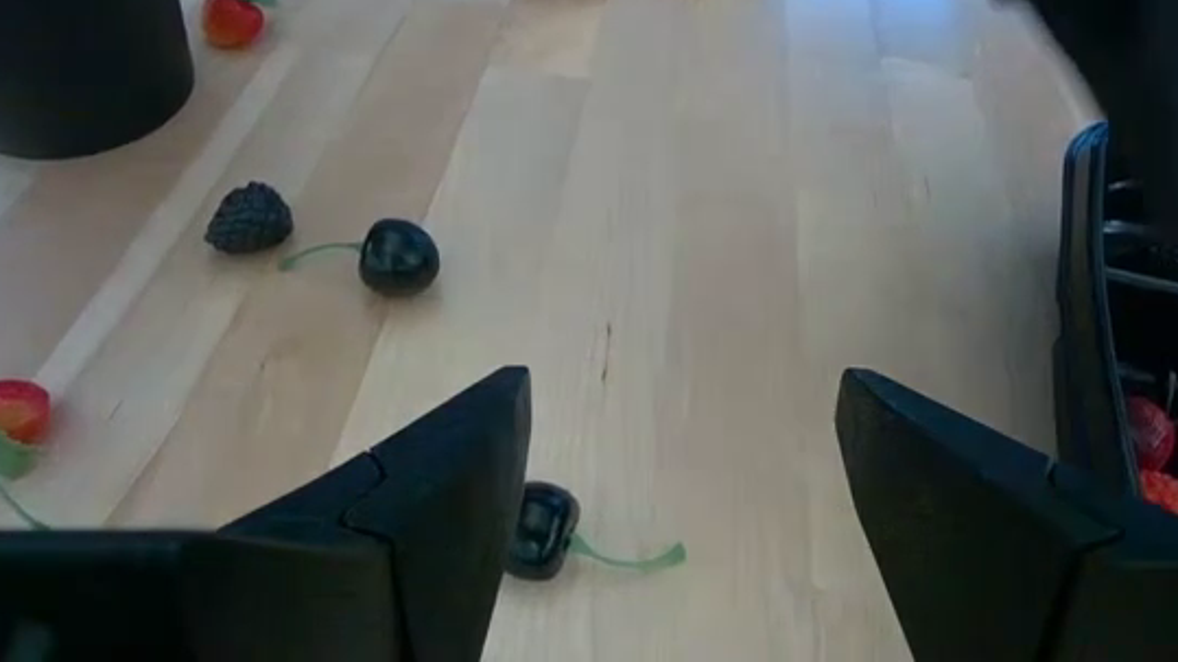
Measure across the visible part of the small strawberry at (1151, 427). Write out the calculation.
True size ≈ 2.1 cm
Edge pixels: (1151, 403), (1151, 468)
Apparent size = 468 − 403 = 65 px
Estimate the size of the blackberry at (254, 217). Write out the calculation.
True size ≈ 2.6 cm
Edge pixels: (222, 250), (277, 195)
Apparent size = √((277 − 222)² + (250 − 195)²) = 78 px
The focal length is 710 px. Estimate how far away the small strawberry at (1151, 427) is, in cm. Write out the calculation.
Depth = focal length × true size ÷ apparent size = 710 × 2.1 ÷ 65 = 22.9 cm
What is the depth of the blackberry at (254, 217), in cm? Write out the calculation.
Depth = focal length × true size ÷ apparent size = 710 × 2.6 ÷ 78 = 23.7 cm
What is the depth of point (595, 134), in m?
0.297
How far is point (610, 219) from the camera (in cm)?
26.9
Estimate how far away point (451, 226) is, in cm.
25.8
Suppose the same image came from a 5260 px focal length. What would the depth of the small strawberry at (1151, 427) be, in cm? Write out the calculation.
Depth = focal length × true size ÷ apparent size = 5260 × 2.1 ÷ 65 = 169.9 cm
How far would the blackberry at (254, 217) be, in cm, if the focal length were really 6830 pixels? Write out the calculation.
Depth = focal length × true size ÷ apparent size = 6830 × 2.6 ÷ 78 = 227.7 cm
